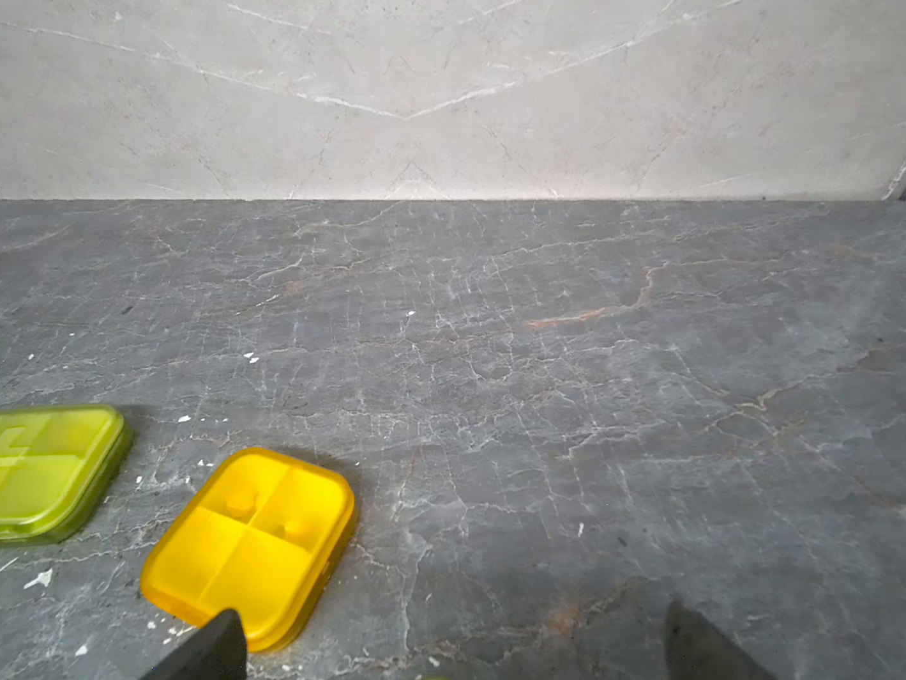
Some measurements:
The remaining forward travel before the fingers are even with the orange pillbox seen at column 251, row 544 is 0.069 meters.
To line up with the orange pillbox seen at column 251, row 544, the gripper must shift left.
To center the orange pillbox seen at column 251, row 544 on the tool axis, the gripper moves 0.090 meters to the left and 0.048 meters down.
